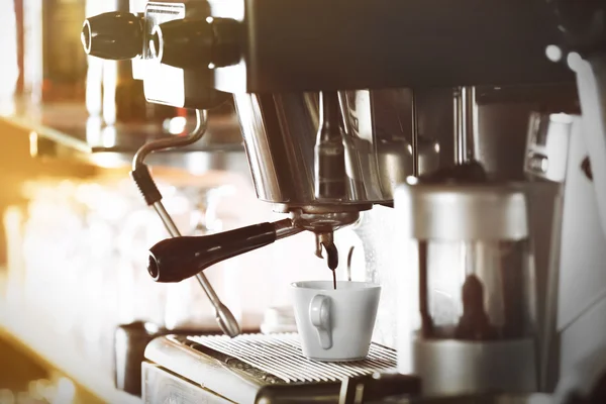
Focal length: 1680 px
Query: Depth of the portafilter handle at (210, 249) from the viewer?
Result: 1.35 m
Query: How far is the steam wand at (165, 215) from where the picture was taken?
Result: 1.49 m
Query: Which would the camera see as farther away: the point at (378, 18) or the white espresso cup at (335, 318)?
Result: the white espresso cup at (335, 318)
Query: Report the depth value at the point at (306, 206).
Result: 1.36 m
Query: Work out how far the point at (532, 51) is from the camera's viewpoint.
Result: 1.19 m
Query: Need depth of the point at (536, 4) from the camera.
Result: 1.19 m
